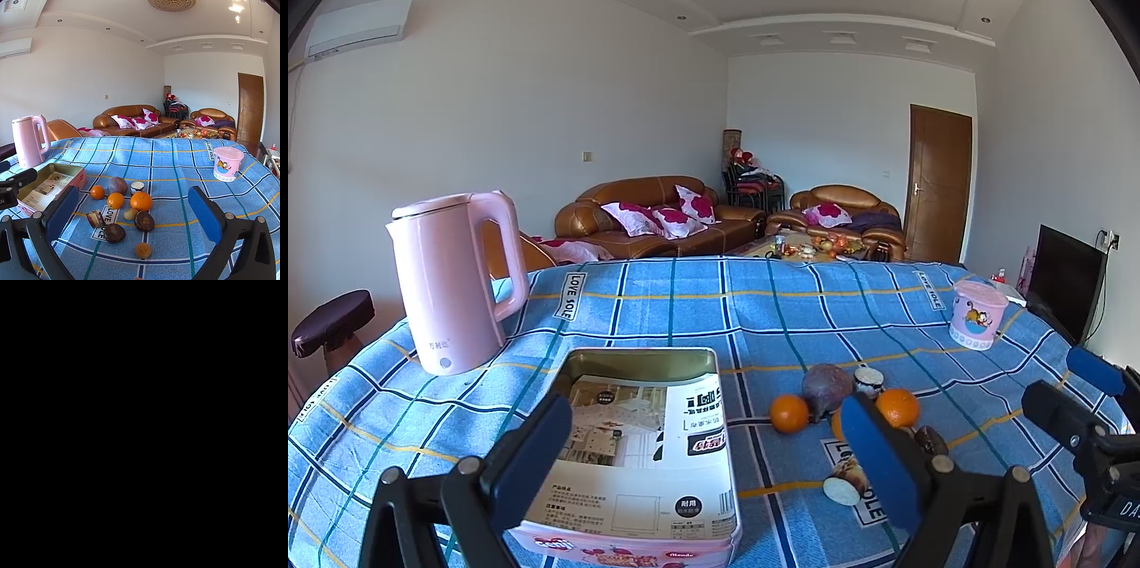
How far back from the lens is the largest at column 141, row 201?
24.3 centimetres
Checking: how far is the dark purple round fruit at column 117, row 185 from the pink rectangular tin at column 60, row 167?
23.0 centimetres
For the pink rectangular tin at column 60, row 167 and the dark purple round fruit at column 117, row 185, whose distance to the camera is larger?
the pink rectangular tin
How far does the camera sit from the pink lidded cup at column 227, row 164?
31.3 centimetres
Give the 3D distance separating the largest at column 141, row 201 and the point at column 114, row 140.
35.4 centimetres
